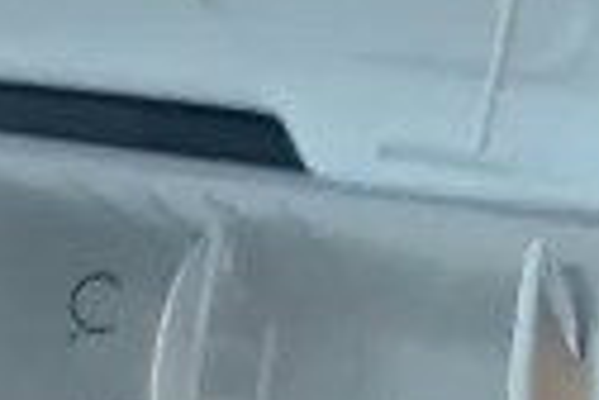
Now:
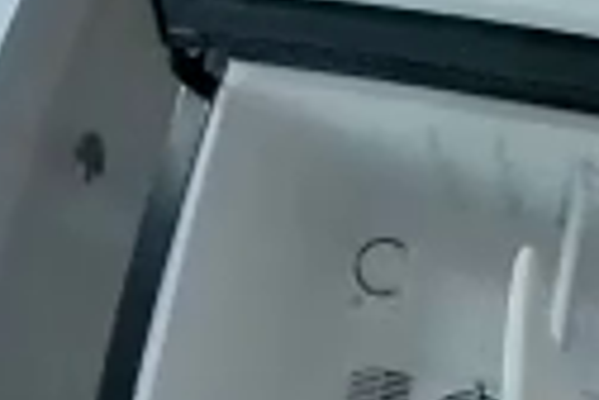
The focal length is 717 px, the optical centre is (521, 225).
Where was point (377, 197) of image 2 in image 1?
[81, 236]
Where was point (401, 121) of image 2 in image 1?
[41, 171]
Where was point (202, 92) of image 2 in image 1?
out of view
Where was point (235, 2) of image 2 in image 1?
out of view
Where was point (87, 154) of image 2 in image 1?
out of view
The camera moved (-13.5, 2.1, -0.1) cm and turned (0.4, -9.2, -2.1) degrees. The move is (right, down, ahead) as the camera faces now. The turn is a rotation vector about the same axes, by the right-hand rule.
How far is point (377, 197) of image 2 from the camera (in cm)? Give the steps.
Same point in image 1: (81, 236)
Lens distortion: too large to triangulate
Depth by eye ≈ 52.7 cm
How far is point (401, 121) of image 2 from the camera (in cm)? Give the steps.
Same point in image 1: (41, 171)
Lens distortion: too large to triangulate
Depth by eye ≈ 38.8 cm
